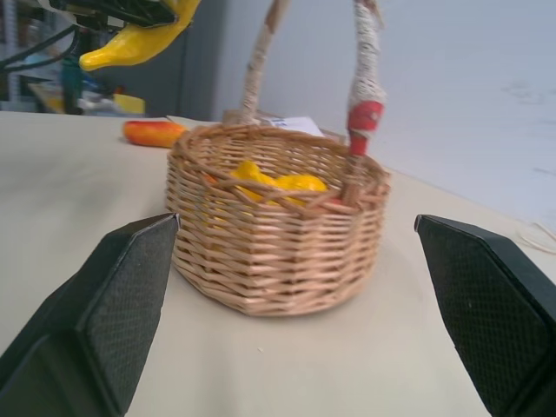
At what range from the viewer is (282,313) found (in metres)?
0.242

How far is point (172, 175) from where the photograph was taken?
0.893 ft

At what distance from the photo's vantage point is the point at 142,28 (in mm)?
244

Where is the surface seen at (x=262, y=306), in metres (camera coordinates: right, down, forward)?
(-0.008, 0.069, 0.239)

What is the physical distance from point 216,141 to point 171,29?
133mm

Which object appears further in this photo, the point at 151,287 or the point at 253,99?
the point at 253,99

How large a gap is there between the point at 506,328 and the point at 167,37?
10.68 inches

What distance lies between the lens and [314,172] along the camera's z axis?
399 mm

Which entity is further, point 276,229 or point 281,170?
point 281,170

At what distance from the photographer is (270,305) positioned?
238mm

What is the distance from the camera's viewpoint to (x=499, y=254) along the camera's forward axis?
0.224ft

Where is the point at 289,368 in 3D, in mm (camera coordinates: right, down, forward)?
(10, 105, 221)

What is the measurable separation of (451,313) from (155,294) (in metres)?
0.071

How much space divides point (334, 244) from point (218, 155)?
193 millimetres

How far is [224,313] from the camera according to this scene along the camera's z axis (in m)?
0.257

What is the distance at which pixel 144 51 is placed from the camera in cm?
25.0

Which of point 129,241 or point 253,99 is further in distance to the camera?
point 253,99

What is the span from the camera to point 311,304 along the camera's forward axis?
0.246 meters

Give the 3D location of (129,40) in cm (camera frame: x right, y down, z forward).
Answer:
(-10.3, -11.9, 24.3)

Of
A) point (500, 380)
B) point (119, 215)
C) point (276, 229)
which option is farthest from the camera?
point (119, 215)

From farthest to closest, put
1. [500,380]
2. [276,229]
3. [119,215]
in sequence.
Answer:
[119,215] > [276,229] > [500,380]

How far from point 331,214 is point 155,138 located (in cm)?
45.6
